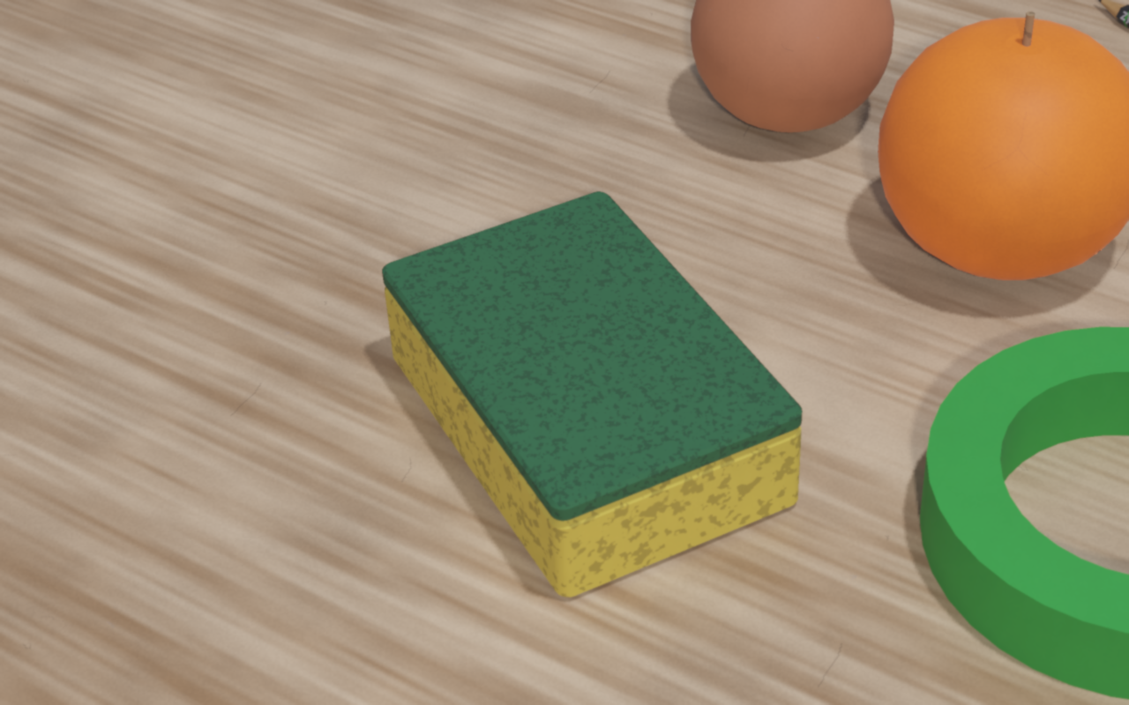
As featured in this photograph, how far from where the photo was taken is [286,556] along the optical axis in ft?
1.772

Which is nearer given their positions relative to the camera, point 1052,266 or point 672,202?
point 1052,266

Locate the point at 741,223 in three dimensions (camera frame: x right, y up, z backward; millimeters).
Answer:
(56, 41, -641)

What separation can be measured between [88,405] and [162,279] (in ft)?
0.194

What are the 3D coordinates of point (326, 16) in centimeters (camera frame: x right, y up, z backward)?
(-8.8, 12.5, -74.5)

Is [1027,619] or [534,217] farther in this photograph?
[534,217]

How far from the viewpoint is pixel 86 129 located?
696 millimetres

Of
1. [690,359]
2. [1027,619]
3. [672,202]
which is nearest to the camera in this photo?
[1027,619]

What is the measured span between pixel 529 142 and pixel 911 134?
149 mm

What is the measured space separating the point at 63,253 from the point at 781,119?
0.235m

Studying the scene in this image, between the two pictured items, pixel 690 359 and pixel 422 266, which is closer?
pixel 690 359

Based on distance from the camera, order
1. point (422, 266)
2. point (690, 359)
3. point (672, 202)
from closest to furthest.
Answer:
point (690, 359) < point (422, 266) < point (672, 202)

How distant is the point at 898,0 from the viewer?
2.418 feet

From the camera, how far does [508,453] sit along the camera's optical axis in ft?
1.707

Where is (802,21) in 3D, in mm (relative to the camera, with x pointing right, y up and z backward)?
(74, 104, -630)

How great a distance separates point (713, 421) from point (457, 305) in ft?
0.279

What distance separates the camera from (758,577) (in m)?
0.527

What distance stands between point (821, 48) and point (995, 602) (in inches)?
8.20

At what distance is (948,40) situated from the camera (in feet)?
1.945

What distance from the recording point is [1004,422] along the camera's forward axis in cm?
53.3

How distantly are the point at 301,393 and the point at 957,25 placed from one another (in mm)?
287

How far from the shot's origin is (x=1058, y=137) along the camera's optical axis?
56.4 cm

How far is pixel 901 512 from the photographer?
1.781 feet
